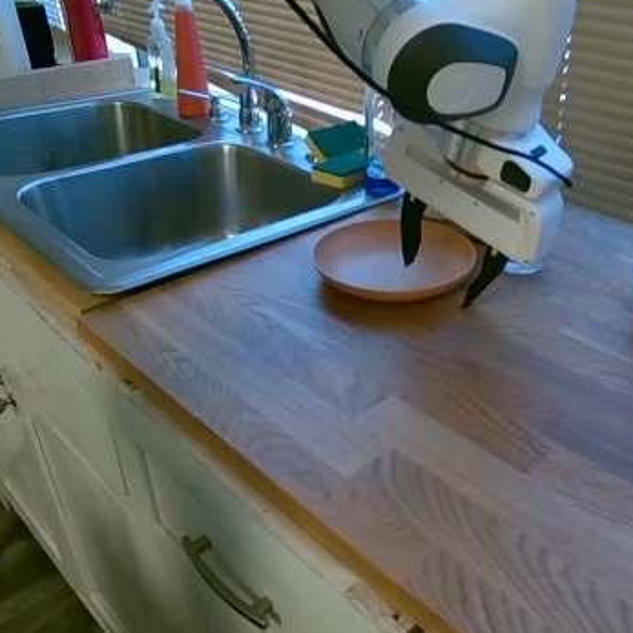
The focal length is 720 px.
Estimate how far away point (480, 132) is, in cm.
62.5
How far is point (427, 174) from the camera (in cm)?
71.8
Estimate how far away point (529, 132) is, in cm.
63.5
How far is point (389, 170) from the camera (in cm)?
75.0
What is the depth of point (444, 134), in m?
0.656
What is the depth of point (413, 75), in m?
0.531
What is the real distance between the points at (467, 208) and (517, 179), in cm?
8.1
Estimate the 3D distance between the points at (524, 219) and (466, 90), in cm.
15.6
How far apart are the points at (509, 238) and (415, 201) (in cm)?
12.2
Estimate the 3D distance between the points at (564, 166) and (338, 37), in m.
0.228
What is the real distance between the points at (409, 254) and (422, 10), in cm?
31.0
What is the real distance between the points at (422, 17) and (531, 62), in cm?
10.5
